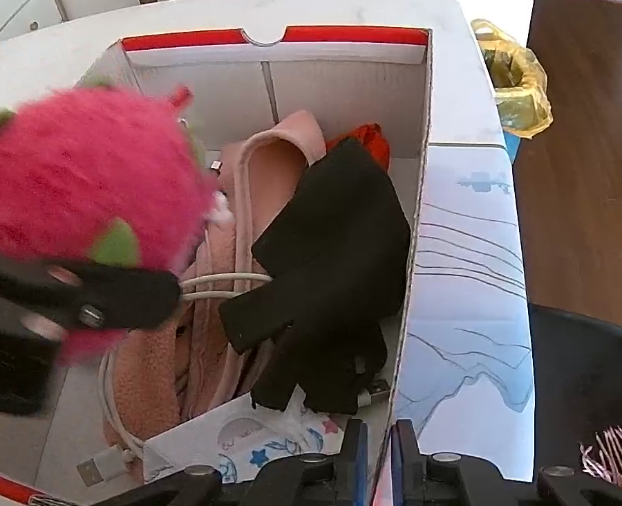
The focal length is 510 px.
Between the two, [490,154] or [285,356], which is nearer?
[285,356]

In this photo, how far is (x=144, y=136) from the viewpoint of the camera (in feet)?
0.47

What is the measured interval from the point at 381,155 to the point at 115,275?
0.21m

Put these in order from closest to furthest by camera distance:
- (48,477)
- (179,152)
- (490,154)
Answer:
(179,152)
(48,477)
(490,154)

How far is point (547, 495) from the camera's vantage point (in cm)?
7.3

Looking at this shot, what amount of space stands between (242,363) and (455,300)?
123 millimetres

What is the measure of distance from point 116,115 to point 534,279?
109.8 cm

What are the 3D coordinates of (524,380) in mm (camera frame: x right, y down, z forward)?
(110, 65, 246)

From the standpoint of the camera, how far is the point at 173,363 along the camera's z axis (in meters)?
0.24

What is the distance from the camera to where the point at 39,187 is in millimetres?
126

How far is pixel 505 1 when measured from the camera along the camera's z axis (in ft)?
3.76

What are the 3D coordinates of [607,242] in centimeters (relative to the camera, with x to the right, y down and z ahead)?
(71.8, -4.0, 111.5)

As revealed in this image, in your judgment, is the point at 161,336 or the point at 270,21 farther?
the point at 270,21

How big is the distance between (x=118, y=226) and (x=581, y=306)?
3.634 feet

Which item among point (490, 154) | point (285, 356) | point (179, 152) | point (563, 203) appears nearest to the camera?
point (179, 152)

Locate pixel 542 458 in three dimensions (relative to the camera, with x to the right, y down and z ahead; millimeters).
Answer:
(248, 220, 486)

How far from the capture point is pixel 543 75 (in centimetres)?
116.6

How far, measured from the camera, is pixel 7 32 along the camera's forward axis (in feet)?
3.37

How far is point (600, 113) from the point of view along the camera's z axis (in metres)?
1.41

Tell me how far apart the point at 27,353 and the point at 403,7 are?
505mm

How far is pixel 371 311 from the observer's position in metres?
0.24

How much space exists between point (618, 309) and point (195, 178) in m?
1.12
